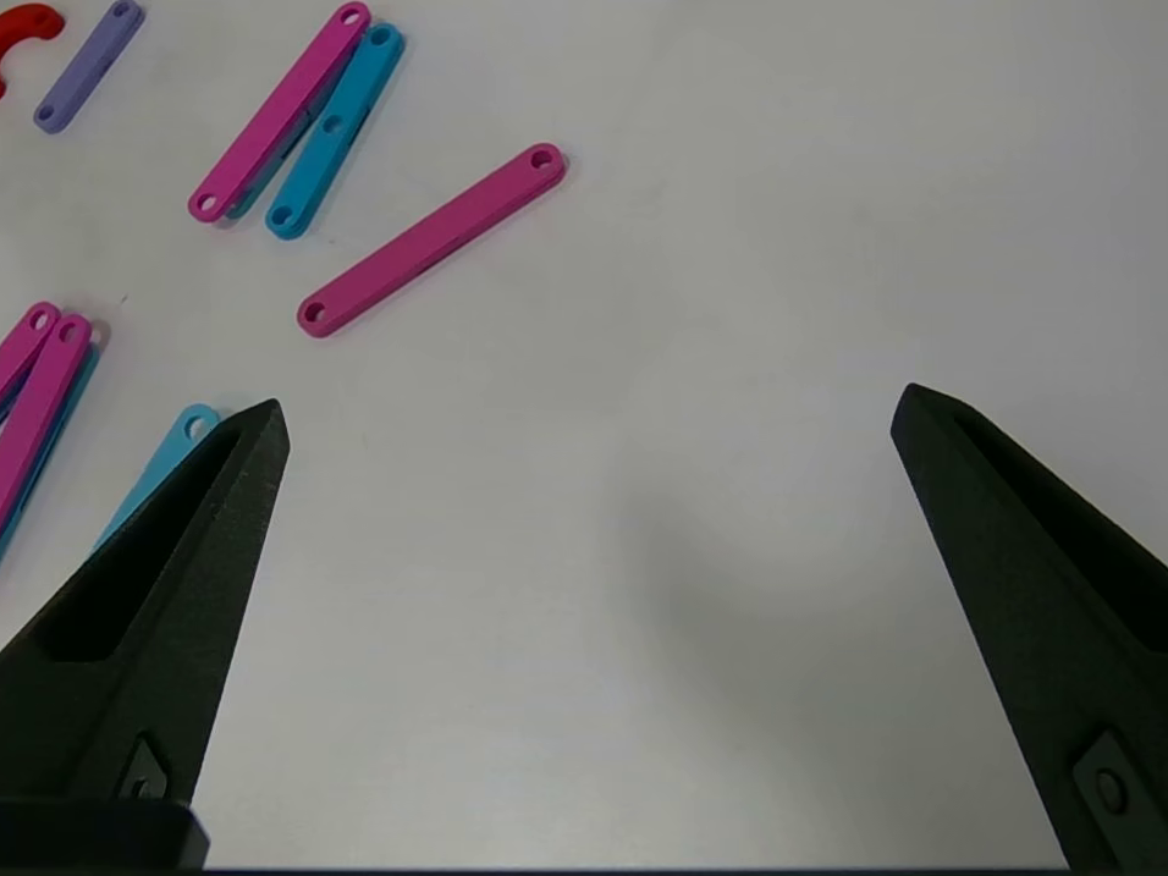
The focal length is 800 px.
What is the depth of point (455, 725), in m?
0.262
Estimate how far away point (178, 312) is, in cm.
35.5
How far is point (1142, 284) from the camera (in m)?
0.259
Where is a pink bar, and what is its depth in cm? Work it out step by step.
Position in the image: (510, 187)
Edges: (302, 326), (560, 154)
Apparent span = sqrt((560 - 302)**2 + (326 - 154)**2) = 310 px
Physical span ~ 12.8 cm
Distance from the camera = focal length * physical span / apparent span = 800 * 12.8 / 310 = 33.0 cm
